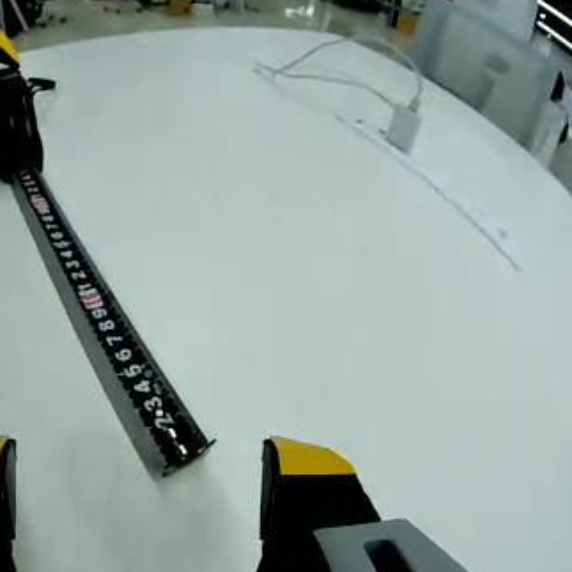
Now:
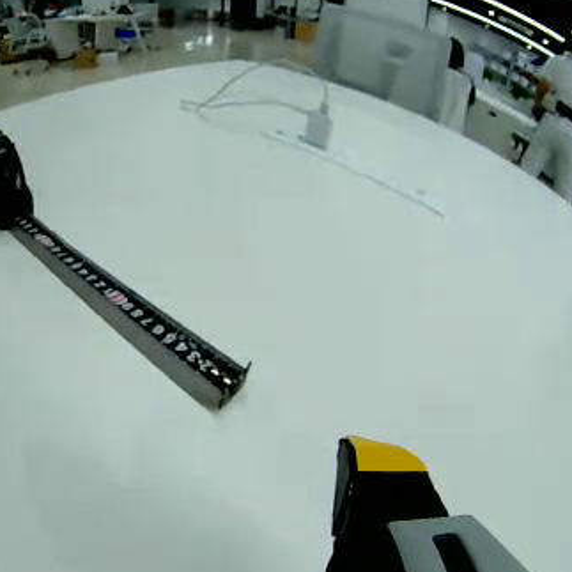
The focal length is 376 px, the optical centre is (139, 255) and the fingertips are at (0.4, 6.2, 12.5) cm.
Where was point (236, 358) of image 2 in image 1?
[201, 427]
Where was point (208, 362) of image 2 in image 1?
[168, 416]
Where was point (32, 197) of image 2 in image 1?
[43, 149]
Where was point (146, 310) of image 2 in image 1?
[118, 324]
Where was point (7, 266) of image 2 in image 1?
out of view
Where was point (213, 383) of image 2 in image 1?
[162, 449]
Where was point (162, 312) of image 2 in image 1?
[135, 333]
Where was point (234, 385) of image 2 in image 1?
[189, 456]
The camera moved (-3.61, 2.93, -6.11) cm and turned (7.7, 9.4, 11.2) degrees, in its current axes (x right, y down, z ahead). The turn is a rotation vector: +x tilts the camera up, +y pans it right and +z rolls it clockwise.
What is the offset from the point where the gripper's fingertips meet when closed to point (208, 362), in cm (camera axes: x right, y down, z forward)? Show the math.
Same point in image 1: (168, 416)
Lens distortion: small
Corrected for the turn = (168, 416) rotated by (-7.7, -9.4, -11.2) degrees = (144, 475)
Parallax in y = 475 - 362 = 113 px
Pixels from centre = 475 - 255 = 220 px
Depth = (focal length × move down - pixels from centre × move ahead) / parallax = (376 × 2.93 - 220 × (-6.11)) / 113 = (1101.68 - (-1344.2)) / 113 = 2445.88 / 113 = 21.6 cm
Right of the camera ≈ 4.1 cm
Down from the camera ≈ 6.4 cm
From the fingertips = (right, down, depth) - fingertips = (4.1, 6.4, 21.6) - (0.4, 6.2, 12.5) = (3.7, 0.2, 9.1) cm
Between the fingers? no
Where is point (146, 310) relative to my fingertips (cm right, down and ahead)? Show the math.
Same point in image 1: (118, 324)
Lens distortion: small
Corrected for the turn = (118, 324) rotated by (-7.7, -9.4, -11.2) degrees = (73, 389)
Parallax in y = 389 - 310 = 79 px
Pixels from centre = 389 - 255 = 134 px
Depth = (focal length × move down - pixels from centre × move ahead) / parallax = (376 × 2.93 - 134 × (-6.11)) / 79 = (1101.68 - (-818.74)) / 79 = 1920.42 / 79 = 24.3 cm
Right of the camera = (x - centre x) × depth / focal length = (146 - 139) × 24.3 / 376 = 0.5 cm
Down from the camera = (y - centre y) × depth / focal length = (310 - 255) × 24.3 / 376 = 3.6 cm
From the fingertips = (right, down, depth) - fingertips = (0.5, 3.6, 24.3) - (0.4, 6.2, 12.5) = (0.1, -2.6, 11.8) cm
Between the fingers? no
